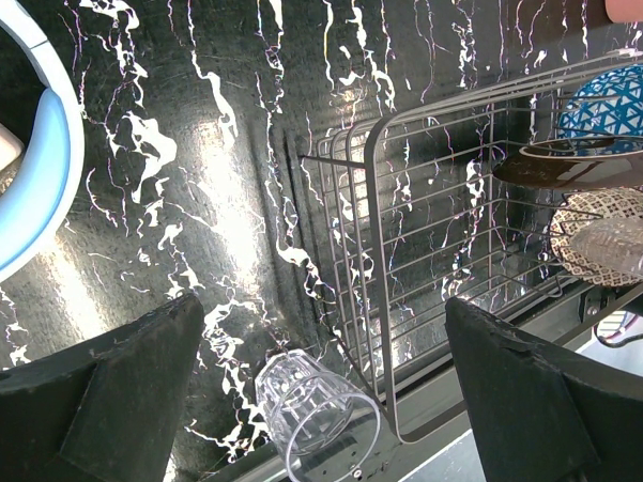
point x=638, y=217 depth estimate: 44.7 cm
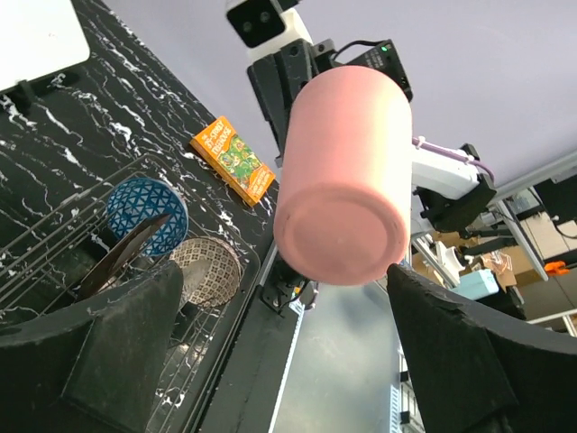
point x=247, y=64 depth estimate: 82.8 cm
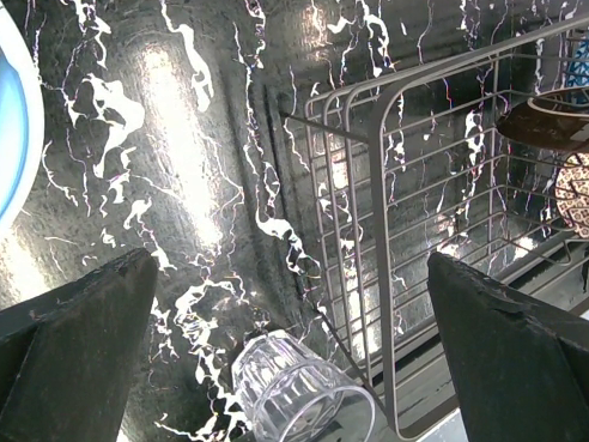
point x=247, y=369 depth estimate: 37.1 cm
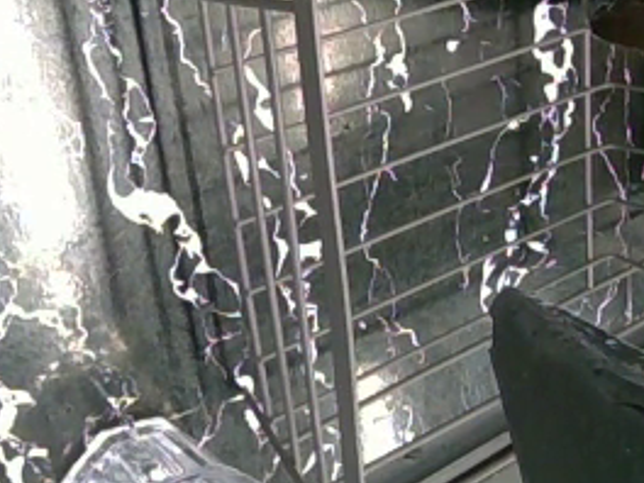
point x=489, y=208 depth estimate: 47.1 cm
